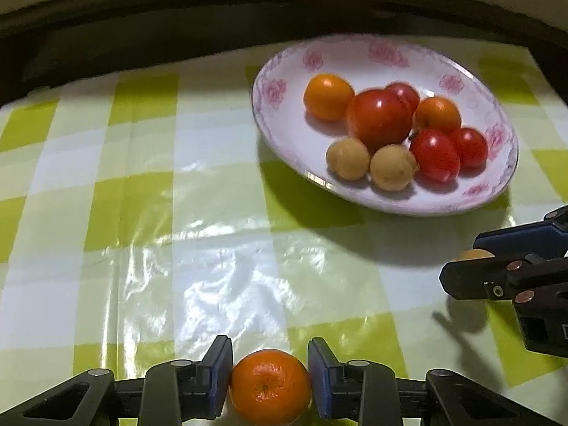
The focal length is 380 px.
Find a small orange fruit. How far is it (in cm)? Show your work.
Pixel: (269, 387)
Edges: (242, 358), (297, 418)
Size in pixels = sqrt((297 - 242)^2 + (418 - 358)^2) = 81 px
Physical size ≈ 3.1 cm
Depth = focal length * physical size / size in pixels = 380 * 3.1 / 81 = 14.5 cm
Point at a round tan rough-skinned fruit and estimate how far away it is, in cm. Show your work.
Pixel: (348, 155)
Edges: (342, 138), (354, 180)
Size in pixels = sqrt((354 - 342)^2 + (180 - 138)^2) = 44 px
Physical size ≈ 2.5 cm
Depth = focal length * physical size / size in pixels = 380 * 2.5 / 44 = 21.6 cm
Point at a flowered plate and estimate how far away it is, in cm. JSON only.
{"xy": [370, 61], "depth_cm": 26.9}
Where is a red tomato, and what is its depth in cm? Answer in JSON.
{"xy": [432, 149], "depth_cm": 20.6}
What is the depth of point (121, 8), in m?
0.254
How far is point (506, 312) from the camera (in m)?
0.187
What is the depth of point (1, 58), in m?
0.257
